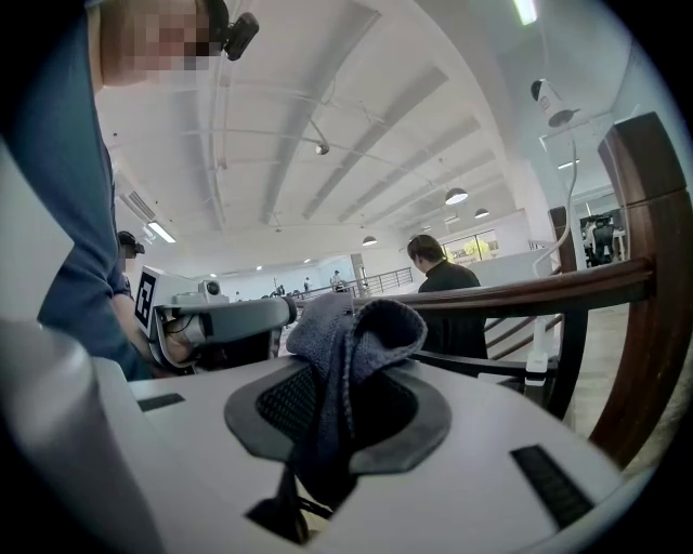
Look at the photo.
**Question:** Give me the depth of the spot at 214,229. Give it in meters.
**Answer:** That's 4.350 meters.

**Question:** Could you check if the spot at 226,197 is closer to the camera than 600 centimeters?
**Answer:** yes

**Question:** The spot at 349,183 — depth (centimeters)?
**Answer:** I'd estimate 404.5 centimeters.

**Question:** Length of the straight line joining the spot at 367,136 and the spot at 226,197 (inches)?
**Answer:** Just about 133.3 inches.

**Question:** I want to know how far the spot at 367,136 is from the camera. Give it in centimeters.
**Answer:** Close to 259.7 centimeters.

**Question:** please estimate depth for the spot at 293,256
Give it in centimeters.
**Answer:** The spot at 293,256 sits about 544.9 centimeters away.

